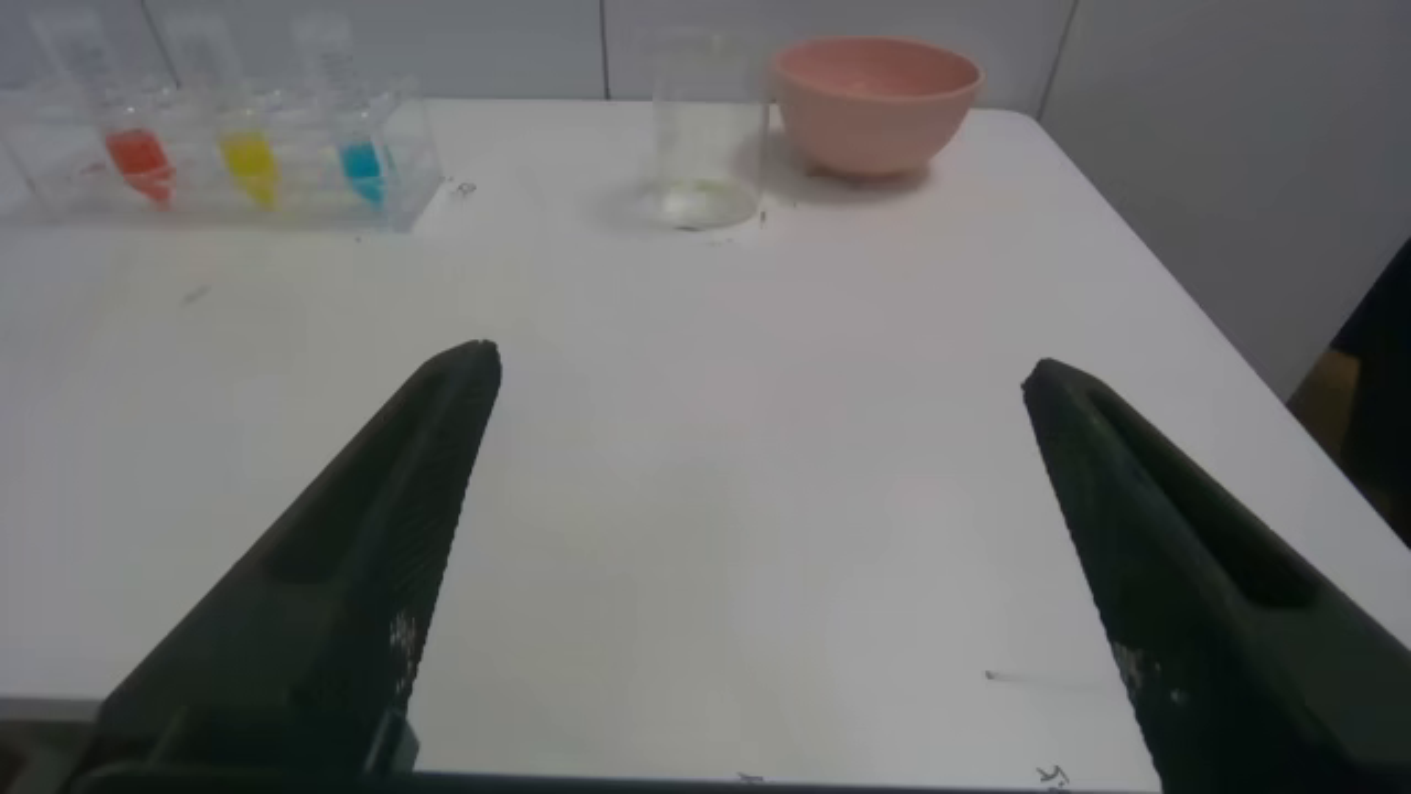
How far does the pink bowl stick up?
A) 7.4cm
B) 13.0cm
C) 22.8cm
A

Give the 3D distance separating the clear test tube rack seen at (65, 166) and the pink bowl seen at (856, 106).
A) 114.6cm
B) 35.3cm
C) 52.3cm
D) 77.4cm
C

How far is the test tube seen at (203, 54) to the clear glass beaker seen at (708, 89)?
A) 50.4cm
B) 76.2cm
A

